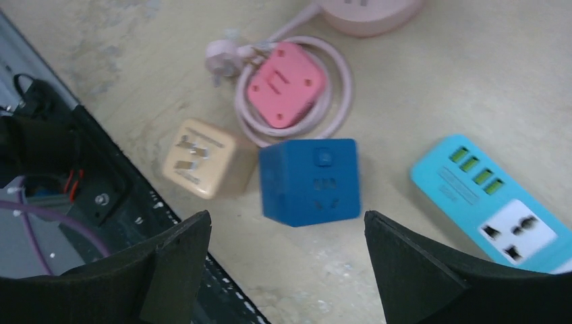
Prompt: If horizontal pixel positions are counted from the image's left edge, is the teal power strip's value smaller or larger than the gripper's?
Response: larger

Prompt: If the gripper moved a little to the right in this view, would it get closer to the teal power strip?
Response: yes

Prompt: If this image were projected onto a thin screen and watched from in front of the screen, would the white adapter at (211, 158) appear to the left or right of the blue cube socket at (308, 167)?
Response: left

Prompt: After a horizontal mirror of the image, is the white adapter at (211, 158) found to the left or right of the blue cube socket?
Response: right

